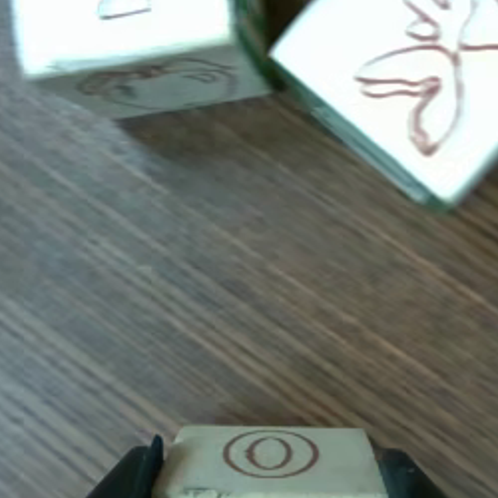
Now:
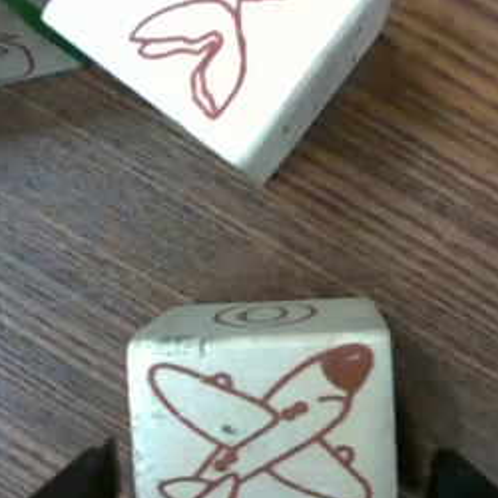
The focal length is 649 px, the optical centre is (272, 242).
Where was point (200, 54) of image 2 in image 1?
[418, 96]
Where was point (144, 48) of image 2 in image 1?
[366, 88]
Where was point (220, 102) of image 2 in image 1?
[433, 141]
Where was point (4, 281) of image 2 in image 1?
[179, 287]
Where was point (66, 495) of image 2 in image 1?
on the gripper
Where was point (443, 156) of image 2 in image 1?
out of view
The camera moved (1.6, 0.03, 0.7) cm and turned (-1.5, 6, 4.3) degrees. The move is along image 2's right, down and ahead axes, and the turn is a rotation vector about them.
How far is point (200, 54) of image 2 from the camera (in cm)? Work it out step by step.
Same point in image 1: (418, 96)
Lens distortion: small
With the camera's turn undone = (418, 96) rotated by (1.5, -6, -4.3) degrees = (337, 73)
Parallax in x = 337 − 200 = 137 px
Pixels from centre = 337 − 272 = 65 px
Depth = (focal length × move right − pixels from centre × move ahead) / parallax = (649 × 1.6 − 65 × 0.7) / 137 = (1038.4 − 45.5) / 137 = 992.9 / 137 = 7.2 cm
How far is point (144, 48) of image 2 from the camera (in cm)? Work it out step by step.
Same point in image 1: (366, 88)
Lens distortion: small
With the camera's turn undone = (366, 88) rotated by (1.5, -6, -4.3) degrees = (285, 67)
Parallax in x = 285 − 144 = 141 px
Pixels from centre = 285 − 272 = 13 px
Depth = (focal length × move right − pixels from centre × move ahead) / parallax = (649 × 1.6 − 13 × 0.7) / 141 = (1038.4 − 9.1) / 141 = 1029.3 / 141 = 7.3 cm
